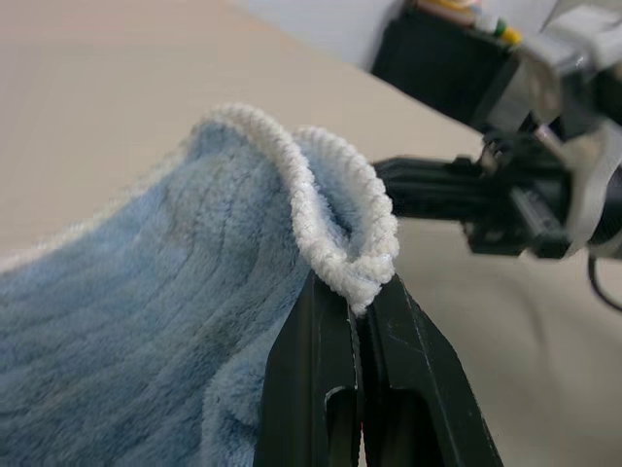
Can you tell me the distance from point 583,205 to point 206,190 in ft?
0.539

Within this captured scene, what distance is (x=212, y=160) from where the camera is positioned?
4.78 inches

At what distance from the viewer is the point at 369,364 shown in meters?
0.065

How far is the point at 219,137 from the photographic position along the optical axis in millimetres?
120

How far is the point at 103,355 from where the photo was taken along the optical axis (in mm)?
114

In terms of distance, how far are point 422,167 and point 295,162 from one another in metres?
0.118

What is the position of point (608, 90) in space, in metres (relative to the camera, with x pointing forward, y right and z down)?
(0.146, 0.115, -0.056)

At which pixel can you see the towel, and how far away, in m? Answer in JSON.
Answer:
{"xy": [146, 320], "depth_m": 0.121}

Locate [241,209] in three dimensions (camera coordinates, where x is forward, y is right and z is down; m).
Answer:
(0.115, -0.021, -0.008)

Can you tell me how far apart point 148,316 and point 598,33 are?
0.640ft

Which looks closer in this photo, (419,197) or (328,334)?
(328,334)

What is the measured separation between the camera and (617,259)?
0.196 m

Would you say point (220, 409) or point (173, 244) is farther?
point (173, 244)

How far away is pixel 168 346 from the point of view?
114 mm

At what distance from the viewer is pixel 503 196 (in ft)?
0.590

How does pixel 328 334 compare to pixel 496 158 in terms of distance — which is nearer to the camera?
pixel 328 334

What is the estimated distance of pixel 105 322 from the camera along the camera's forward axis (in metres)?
0.122

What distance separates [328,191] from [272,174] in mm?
21
